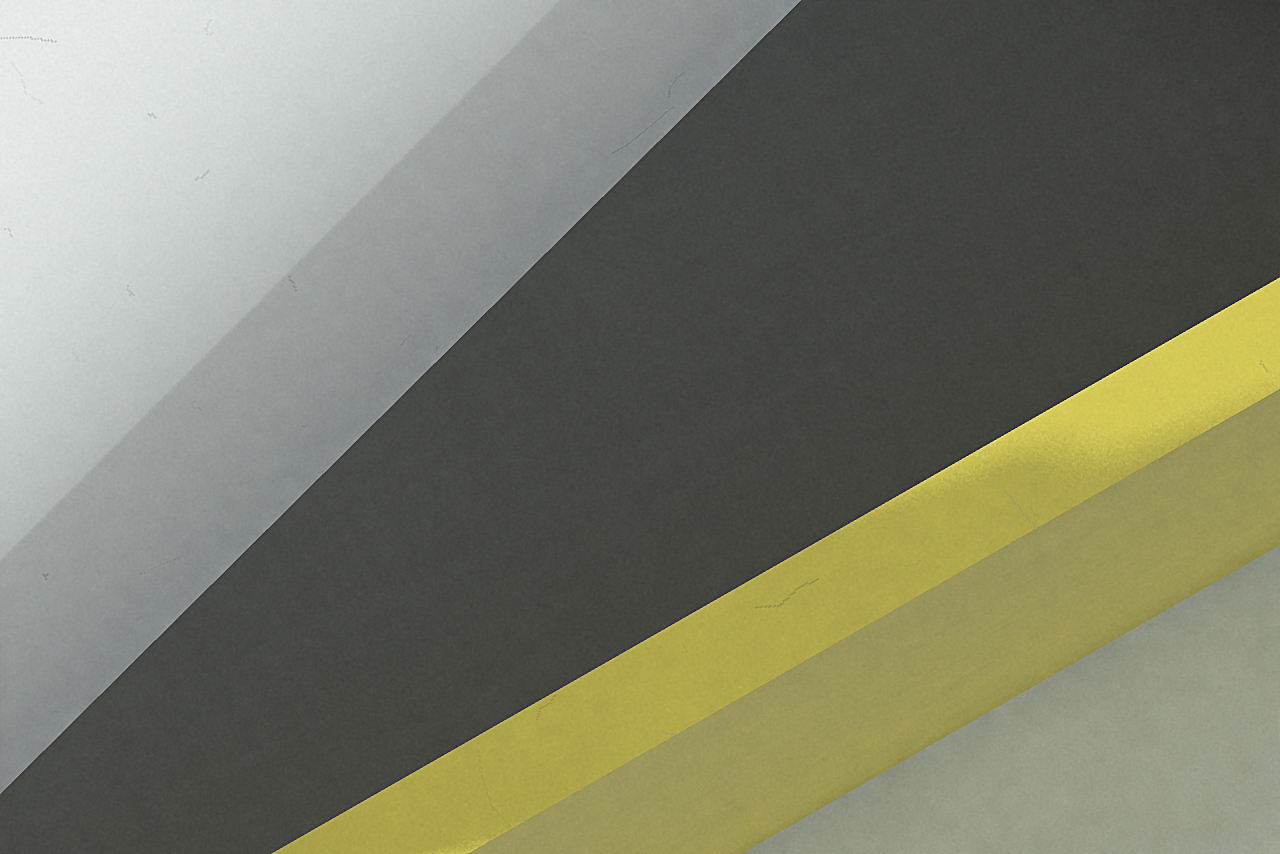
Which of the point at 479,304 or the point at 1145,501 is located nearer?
the point at 479,304

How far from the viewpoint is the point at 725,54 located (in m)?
0.537

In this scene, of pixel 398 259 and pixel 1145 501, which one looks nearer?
pixel 398 259

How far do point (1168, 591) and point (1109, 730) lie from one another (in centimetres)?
14.4

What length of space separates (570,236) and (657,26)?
1.614ft

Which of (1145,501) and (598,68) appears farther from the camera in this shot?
(1145,501)

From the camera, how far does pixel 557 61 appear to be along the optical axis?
51.7cm

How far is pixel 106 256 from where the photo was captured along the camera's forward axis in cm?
51.3

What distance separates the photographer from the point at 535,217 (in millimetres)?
535

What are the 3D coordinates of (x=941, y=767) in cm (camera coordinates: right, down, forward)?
(11.4, 12.9, 161.0)

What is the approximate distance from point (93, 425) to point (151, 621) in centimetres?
3.9

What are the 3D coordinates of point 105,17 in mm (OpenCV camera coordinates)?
(-64, -49, 512)

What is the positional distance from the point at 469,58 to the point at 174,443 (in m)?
0.061

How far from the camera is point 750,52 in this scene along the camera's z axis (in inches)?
40.03

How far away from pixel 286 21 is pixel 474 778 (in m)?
0.386

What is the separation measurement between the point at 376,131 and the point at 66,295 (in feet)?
0.139

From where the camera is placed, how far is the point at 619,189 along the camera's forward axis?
1.014 meters

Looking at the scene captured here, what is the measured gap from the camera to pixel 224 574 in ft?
3.297

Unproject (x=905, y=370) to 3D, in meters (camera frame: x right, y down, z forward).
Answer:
(0.063, -0.013, 1.005)

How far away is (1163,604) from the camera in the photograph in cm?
155.6

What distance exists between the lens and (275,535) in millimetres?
1006
